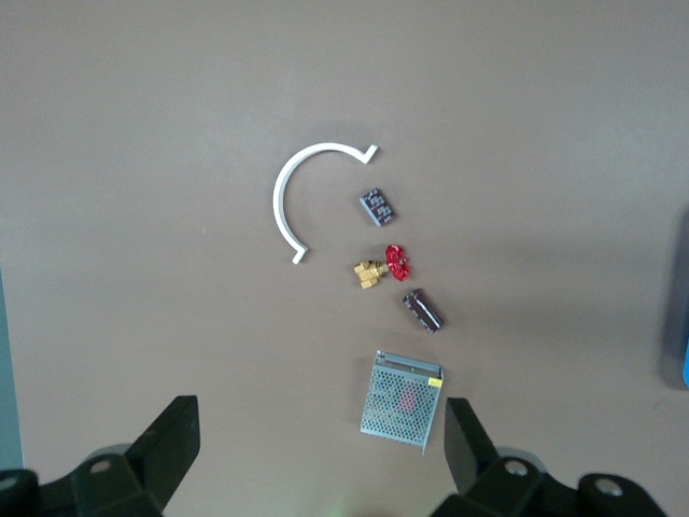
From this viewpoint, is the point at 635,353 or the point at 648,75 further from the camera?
the point at 635,353

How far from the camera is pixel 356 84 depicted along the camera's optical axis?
0.567 meters

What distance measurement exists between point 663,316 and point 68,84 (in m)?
0.923

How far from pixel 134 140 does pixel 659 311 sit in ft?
2.601

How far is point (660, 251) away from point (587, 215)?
0.107 metres

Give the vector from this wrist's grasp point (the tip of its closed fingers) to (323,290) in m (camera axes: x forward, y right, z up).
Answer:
(0.463, -0.026, 0.022)

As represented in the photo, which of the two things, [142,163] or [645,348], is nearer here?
[645,348]

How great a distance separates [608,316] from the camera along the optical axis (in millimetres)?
575

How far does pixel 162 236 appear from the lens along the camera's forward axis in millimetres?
648

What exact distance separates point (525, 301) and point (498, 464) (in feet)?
1.720

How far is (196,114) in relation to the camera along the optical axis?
60.6cm

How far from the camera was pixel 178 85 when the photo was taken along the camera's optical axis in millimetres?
603

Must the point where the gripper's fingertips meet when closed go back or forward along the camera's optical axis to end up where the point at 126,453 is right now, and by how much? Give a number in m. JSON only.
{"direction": "back", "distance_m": 0.050}

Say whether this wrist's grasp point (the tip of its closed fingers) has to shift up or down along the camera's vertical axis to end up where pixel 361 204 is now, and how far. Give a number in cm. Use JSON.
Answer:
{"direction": "up", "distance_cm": 14.6}

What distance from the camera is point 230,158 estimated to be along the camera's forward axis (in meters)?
0.611

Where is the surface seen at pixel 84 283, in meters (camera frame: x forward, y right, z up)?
(0.682, -0.434, -0.034)

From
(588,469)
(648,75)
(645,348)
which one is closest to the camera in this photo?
(648,75)

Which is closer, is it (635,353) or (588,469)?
(635,353)

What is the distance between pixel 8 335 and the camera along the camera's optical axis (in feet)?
2.363

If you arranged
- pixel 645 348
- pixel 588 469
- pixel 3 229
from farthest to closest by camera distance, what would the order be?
pixel 3 229 > pixel 588 469 > pixel 645 348

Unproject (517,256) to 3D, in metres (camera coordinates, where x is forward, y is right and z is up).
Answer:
(0.579, 0.235, 0.009)

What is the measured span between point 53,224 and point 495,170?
0.689 m

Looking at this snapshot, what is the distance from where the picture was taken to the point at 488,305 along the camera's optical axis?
59.6 cm

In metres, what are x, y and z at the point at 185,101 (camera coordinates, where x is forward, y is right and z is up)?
(0.605, -0.237, 0.235)

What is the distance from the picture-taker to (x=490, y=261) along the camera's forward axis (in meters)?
0.585

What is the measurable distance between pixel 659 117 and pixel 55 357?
982mm

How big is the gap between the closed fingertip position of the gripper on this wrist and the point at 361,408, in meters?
0.516
